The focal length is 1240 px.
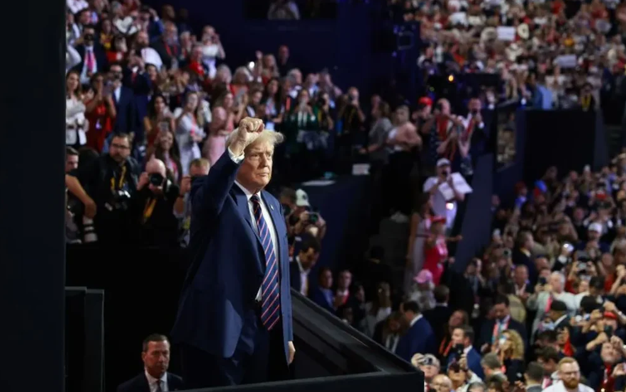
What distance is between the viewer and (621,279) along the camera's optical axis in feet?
40.0

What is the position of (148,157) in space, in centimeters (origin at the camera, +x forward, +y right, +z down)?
(964, -128, -30)

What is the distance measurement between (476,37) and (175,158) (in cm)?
1422

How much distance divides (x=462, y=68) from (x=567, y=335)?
34.8ft

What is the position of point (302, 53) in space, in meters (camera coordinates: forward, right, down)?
(16.85, -0.15, -1.93)

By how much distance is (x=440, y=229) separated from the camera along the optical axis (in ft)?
43.2

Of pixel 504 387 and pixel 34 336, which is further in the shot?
pixel 504 387

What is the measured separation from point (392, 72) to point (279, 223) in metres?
14.0

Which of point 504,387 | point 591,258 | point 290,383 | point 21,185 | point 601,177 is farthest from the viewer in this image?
point 601,177

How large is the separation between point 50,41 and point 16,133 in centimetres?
24

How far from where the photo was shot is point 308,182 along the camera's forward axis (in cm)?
1303

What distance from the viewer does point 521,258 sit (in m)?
14.0

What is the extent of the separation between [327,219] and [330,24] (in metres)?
4.92

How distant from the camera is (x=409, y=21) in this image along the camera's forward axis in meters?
19.1

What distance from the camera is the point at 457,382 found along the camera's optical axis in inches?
346

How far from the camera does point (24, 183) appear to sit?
3127mm

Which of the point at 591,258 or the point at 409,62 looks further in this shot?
the point at 409,62

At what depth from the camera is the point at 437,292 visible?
37.7 ft

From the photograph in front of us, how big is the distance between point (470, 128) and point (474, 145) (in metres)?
0.42

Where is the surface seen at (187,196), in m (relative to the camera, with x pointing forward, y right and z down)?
(8.31, -0.84, 0.00)

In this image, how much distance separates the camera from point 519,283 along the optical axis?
510 inches

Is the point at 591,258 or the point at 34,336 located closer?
the point at 34,336

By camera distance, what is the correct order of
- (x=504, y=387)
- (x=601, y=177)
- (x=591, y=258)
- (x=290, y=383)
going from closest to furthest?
(x=290, y=383) → (x=504, y=387) → (x=591, y=258) → (x=601, y=177)
